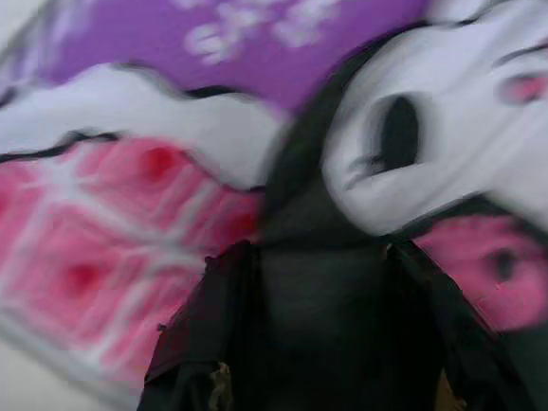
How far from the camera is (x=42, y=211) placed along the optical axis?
0.093 meters

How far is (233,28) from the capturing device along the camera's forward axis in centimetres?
9.7

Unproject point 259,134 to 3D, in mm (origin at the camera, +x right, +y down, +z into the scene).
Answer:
(-4, -18, 99)

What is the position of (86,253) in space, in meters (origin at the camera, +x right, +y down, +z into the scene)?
(-0.045, 0.012, 0.093)

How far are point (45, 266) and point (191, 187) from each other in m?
0.039

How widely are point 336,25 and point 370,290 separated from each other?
0.068 metres

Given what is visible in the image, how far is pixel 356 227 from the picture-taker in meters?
0.099

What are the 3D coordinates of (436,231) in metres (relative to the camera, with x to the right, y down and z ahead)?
(0.042, 0.007, 0.098)

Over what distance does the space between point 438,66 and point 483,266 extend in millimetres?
52

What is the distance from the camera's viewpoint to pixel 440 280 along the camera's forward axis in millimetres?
77

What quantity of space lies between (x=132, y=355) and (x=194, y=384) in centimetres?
3.9

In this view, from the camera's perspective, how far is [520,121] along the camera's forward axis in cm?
9.6

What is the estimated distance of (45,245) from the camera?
93 millimetres

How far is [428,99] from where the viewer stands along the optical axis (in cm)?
9.8

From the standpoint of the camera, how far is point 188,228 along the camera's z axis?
0.319ft

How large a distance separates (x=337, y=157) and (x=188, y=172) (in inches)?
1.49

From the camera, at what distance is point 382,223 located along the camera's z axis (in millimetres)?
99

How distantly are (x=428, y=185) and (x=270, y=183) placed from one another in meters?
0.040
